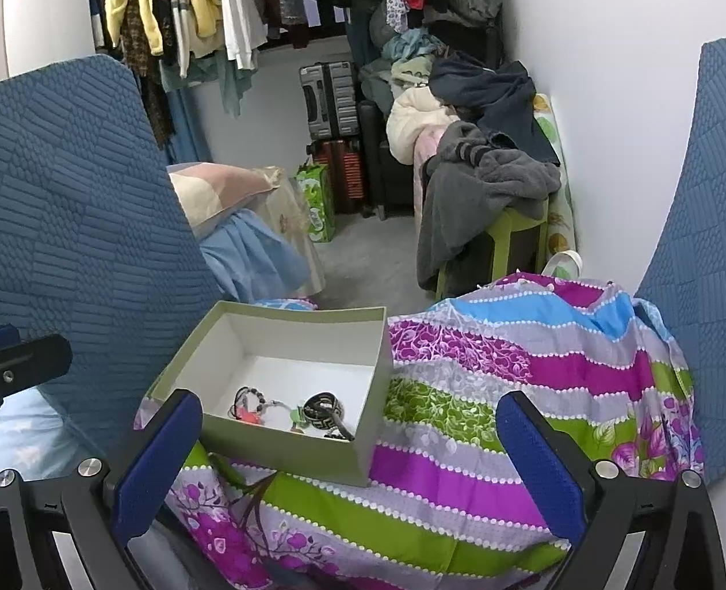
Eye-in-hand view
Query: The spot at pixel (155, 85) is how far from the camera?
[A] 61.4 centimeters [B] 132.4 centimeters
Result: B
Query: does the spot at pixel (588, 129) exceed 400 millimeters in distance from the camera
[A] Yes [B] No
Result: A
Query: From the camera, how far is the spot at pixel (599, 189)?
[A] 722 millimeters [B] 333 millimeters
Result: A
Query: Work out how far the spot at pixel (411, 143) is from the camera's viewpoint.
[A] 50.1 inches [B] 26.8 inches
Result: A
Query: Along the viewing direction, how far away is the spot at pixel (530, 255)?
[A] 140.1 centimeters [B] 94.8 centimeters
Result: B
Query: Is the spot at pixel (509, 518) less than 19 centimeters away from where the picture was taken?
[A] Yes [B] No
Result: B
